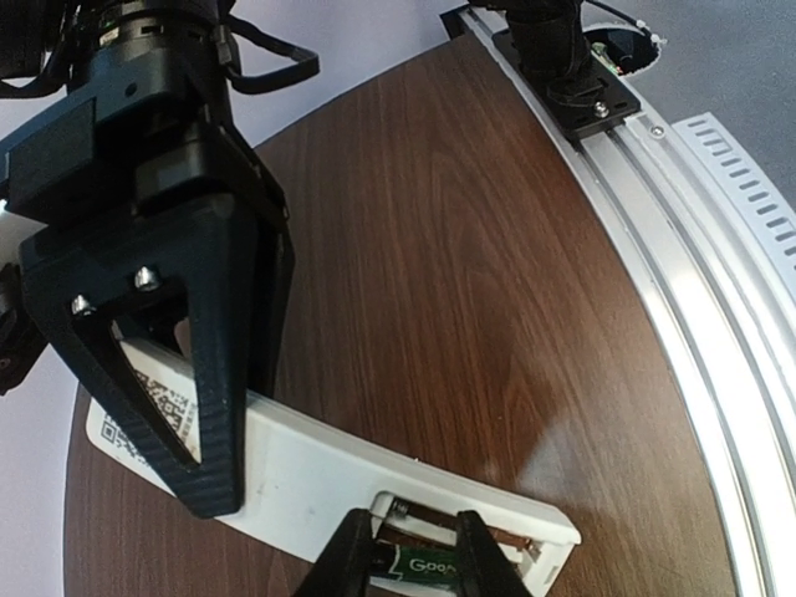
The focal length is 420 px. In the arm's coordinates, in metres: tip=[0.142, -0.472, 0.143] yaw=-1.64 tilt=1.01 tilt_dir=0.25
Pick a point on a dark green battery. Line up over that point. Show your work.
Dark green battery: at (427, 566)
Where the gripper would land: (433, 527)
Gap right in the image ≈ -0.001 m
Gap up in the image ≈ -0.011 m
Image right, in the arm's axes = (cos(yaw), sin(yaw)) = (cos(-1.64), sin(-1.64)) = (-0.069, -0.998)
Image up, in the arm's axes = (-sin(yaw), cos(yaw)) = (0.998, -0.069)
Move = gap right · image right + gap up · image up = -0.001 · (-0.069, -0.998) + (-0.011) · (0.998, -0.069) = (-0.011, 0.002) m
New position = tip + move = (0.142, -0.472) + (-0.011, 0.002) = (0.131, -0.470) m
Length of the move = √((-0.011)² + 0.002²) = 0.011 m
Lined up before the move (within 0.02 m)? 0.011 < 0.02, so yes
